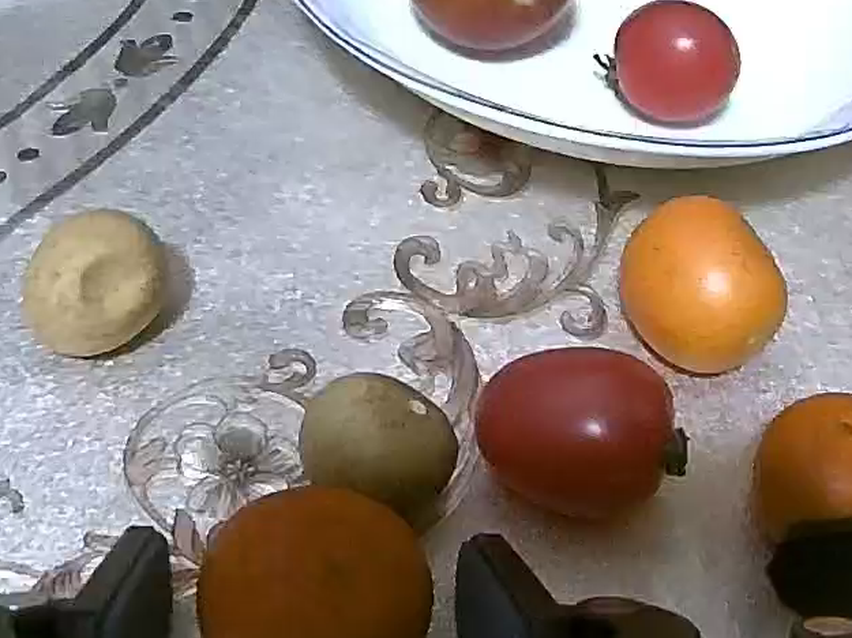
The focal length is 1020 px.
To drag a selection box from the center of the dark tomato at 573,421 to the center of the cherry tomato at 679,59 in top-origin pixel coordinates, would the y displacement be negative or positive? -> Negative
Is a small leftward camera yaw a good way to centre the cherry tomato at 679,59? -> No
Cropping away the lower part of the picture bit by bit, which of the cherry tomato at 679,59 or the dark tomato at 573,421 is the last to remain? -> The cherry tomato
